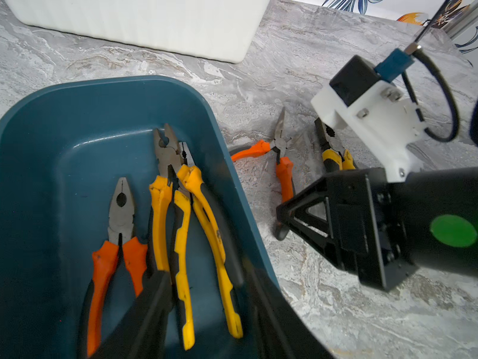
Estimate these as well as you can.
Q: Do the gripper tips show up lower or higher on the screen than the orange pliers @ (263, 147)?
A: lower
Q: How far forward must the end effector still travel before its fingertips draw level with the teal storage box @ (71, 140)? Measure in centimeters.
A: approx. 13.4 centimeters
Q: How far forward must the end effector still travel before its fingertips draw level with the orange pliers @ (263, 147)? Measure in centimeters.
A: approx. 16.7 centimeters
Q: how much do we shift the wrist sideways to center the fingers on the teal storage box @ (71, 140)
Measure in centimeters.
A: 14.2 centimeters to the left
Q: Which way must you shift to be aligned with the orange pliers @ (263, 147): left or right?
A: right
